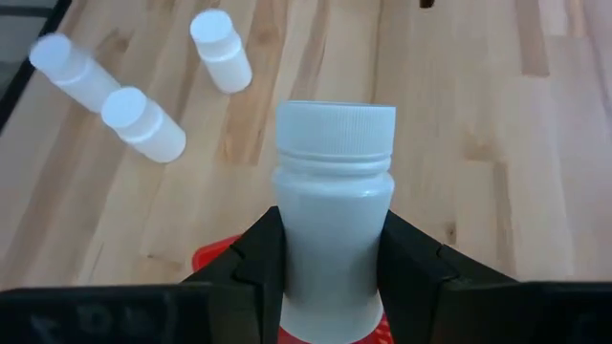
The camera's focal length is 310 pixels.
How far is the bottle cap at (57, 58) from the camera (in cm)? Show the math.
Actual span: about 3.4 cm
Opposite edges: (44, 73), (72, 43)
Apparent span = sqrt((72 - 44)^2 + (73 - 43)^2) = 41 px
Depth = focal length * actual span / apparent span = 310 * 3.4 / 41 = 25.7 cm
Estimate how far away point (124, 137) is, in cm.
24.8
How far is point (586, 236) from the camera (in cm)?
24.5
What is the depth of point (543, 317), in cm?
3.6
